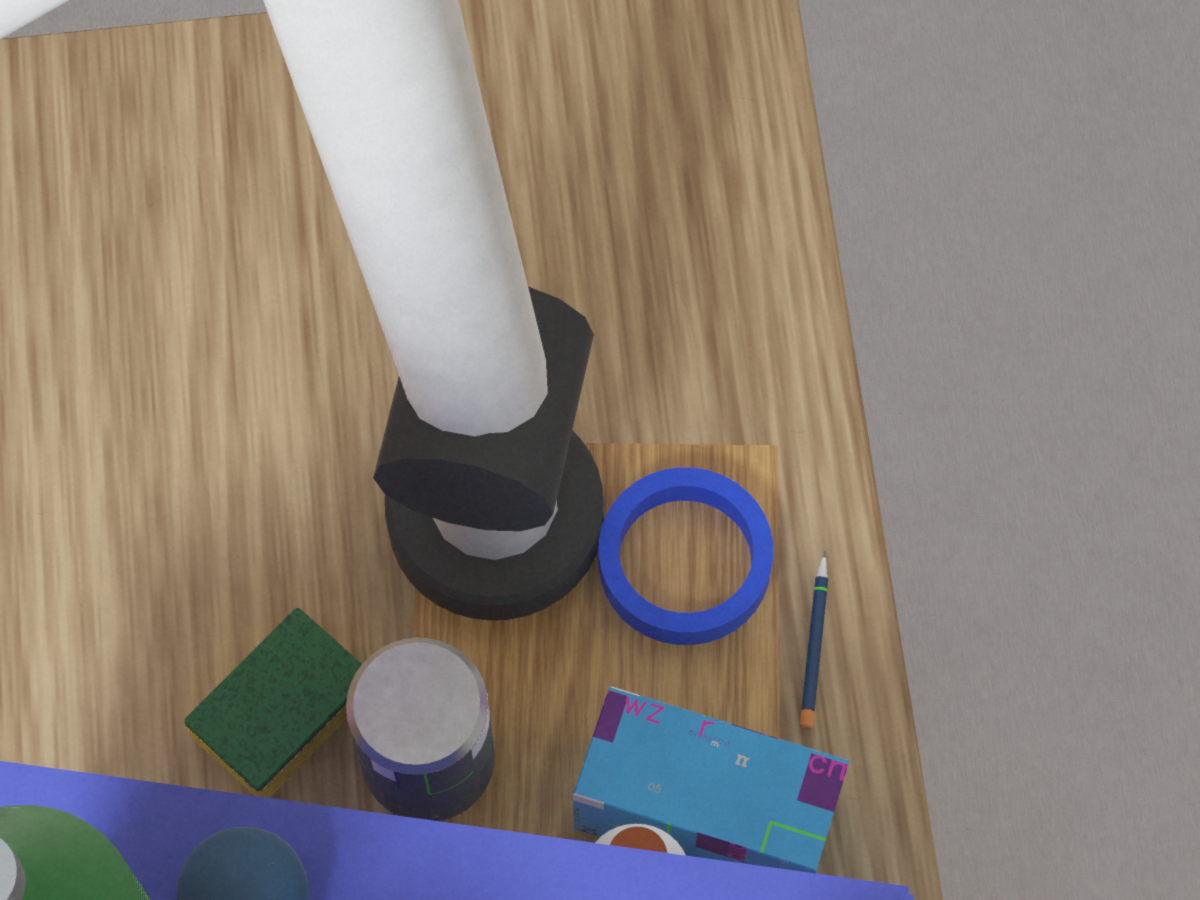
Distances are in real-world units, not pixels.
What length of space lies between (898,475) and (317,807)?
1265 mm

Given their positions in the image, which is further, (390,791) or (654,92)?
(654,92)

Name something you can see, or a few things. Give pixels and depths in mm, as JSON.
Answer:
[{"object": "box", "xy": [707, 785], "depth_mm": 1516}, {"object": "sponge", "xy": [276, 705], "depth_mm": 1579}]

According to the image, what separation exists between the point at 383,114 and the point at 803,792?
1.732 feet

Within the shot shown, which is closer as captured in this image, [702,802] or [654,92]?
[702,802]

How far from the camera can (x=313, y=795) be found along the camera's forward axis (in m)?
1.593

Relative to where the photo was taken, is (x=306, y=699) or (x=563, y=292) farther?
(x=563, y=292)

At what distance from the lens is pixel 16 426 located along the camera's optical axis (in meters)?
1.674

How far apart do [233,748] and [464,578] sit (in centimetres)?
15.8

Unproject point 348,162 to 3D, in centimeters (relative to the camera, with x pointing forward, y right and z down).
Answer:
(117.9, -10.3, -11.8)

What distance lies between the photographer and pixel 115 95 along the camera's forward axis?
175.4 cm

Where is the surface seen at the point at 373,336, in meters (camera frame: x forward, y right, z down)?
(1.695, -0.133, -0.067)

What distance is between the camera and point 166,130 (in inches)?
68.70

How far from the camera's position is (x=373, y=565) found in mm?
1642

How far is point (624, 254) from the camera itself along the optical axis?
171.4 centimetres

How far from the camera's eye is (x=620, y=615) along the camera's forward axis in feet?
5.337

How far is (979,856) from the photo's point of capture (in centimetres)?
235.5

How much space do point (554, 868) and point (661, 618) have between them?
35.1cm
